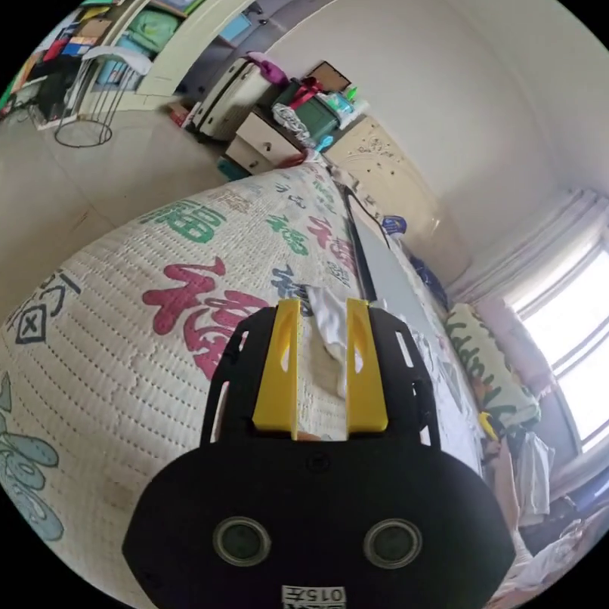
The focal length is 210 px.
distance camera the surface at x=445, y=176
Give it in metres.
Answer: Roughly 1.855 m
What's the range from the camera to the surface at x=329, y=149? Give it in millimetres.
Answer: Roughly 1834 mm
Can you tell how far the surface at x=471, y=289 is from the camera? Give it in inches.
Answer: Roughly 84.4 in
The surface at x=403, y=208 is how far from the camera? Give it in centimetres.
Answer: Roughly 212.2 cm
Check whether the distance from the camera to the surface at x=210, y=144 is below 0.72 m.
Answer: No
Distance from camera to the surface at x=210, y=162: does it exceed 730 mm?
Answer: Yes
